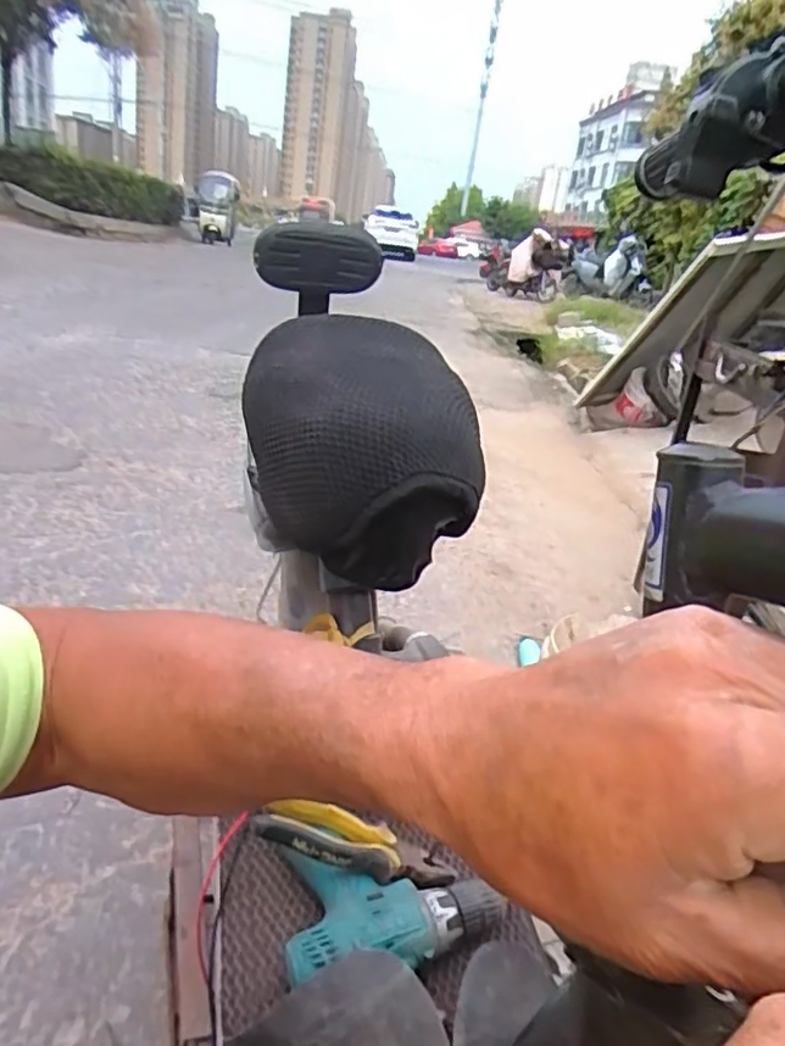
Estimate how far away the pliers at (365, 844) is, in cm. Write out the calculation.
Opposite edges: (263, 808), (455, 880)
Real size across the view ≈ 17.4 cm
Apparent size = √((455 - 263)² + (880 - 808)²) = 205 px
Focal length ≈ 700 px
Distance from the camera = focal length · real size / apparent size = 700 · 17.4 / 205 = 59.4 cm
